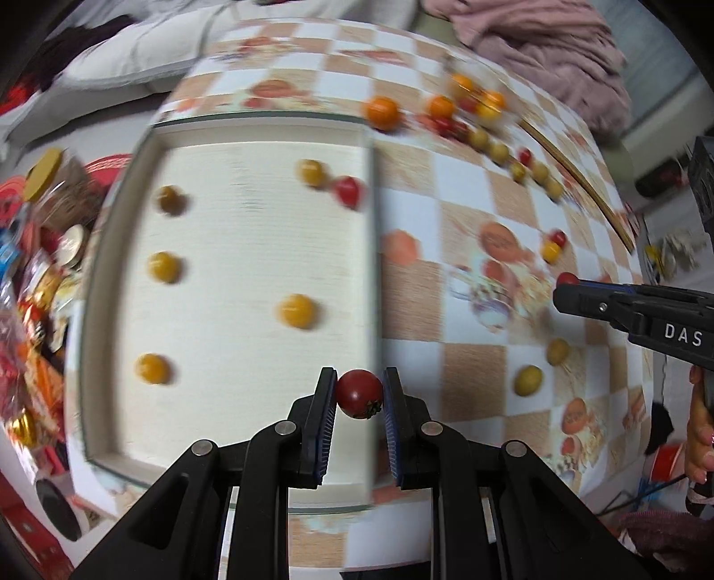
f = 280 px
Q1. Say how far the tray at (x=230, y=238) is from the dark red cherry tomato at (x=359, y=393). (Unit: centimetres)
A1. Estimated: 14.8 cm.

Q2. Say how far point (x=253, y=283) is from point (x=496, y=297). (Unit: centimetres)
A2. Estimated: 19.7 cm.

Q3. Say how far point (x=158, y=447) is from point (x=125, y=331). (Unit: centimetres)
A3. Estimated: 9.0 cm.

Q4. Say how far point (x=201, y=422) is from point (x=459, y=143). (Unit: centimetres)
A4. Estimated: 35.9 cm.

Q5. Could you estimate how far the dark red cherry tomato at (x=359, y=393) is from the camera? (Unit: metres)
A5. It's roughly 0.109 m from the lens.

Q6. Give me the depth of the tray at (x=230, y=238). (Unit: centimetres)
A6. It's 18.4 cm away.

